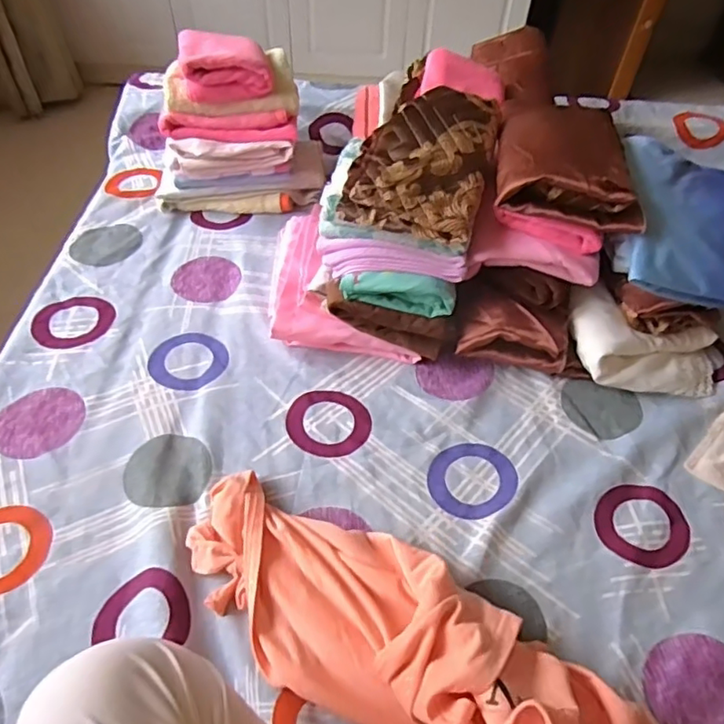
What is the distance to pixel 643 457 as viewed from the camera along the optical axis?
2.082 ft

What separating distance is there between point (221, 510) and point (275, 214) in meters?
0.493

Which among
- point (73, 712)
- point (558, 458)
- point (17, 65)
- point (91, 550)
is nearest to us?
point (73, 712)

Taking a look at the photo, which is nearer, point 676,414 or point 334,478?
point 334,478

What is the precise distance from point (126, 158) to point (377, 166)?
21.21 inches

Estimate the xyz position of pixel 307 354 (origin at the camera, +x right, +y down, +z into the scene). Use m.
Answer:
(-0.067, -0.009, 0.712)

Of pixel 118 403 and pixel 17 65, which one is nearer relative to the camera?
pixel 118 403

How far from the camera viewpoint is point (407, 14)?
64.74 inches

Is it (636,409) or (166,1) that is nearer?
(636,409)

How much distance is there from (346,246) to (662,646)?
0.496m

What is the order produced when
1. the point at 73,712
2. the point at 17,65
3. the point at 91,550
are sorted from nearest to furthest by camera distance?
1. the point at 73,712
2. the point at 91,550
3. the point at 17,65

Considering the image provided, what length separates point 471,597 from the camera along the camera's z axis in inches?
20.03

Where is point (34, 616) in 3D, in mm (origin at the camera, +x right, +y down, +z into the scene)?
(-293, 228, 516)

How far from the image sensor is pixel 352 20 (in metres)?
1.659

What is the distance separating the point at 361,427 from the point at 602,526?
0.886ft

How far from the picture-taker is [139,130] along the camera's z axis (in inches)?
38.81

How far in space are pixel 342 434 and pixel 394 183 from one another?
277mm

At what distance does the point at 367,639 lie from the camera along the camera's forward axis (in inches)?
19.29

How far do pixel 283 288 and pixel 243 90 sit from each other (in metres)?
0.273

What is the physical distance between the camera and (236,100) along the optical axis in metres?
0.761

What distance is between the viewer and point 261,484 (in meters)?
0.602

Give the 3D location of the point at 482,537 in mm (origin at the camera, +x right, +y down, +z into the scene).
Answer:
(119, 174, 572)

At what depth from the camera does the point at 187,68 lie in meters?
0.733
